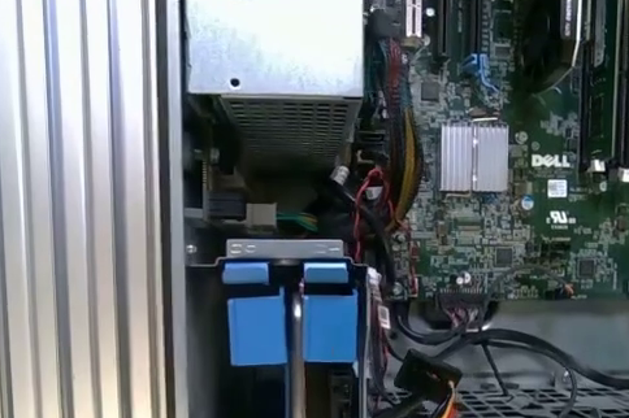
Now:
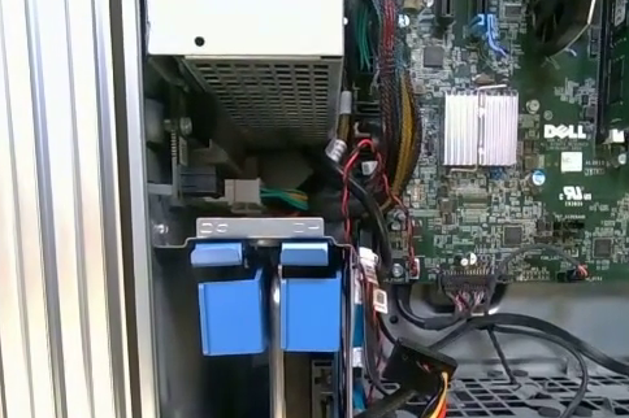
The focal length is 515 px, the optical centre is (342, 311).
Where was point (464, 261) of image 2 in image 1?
[459, 280]
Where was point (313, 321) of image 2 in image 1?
[333, 334]
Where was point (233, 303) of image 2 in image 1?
[259, 317]
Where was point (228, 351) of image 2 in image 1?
[252, 361]
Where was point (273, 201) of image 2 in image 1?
[287, 224]
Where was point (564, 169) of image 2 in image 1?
[550, 195]
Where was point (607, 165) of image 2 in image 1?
[589, 192]
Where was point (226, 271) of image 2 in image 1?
[252, 288]
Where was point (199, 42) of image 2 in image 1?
[234, 82]
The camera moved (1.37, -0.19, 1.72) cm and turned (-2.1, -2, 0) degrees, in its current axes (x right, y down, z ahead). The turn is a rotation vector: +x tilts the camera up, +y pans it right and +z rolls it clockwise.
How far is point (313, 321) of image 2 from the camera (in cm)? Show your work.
Same point in image 1: (333, 334)
Lens distortion: small
Corrected for the turn = (333, 334) rotated by (2.1, 2, 0) degrees = (351, 315)
Parallax in x = 351 - 313 = 38 px
Pixels from centre = 351 - 342 = 9 px
Depth = (focal length * move right - pixels from centre * move ahead) / parallax = (515 * 1.37 - 9 * 1.72) / 38 = (705.55 - 15.48) / 38 = 690.07 / 38 = 18.2 cm
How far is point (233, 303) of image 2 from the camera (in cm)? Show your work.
Same point in image 1: (259, 317)
Lens distortion: small
Corrected for the turn = (259, 317) rotated by (2.1, 2, 0) degrees = (277, 298)
Parallax in x = 277 - 233 = 44 px
Pixels from centre = 277 - 342 = -65 px
Depth = (focal length * move right - pixels from centre * move ahead) / parallax = (515 * 1.37 - (-65) * 1.72) / 44 = (705.55 - (-111.8)) / 44 = 817.35 / 44 = 18.6 cm
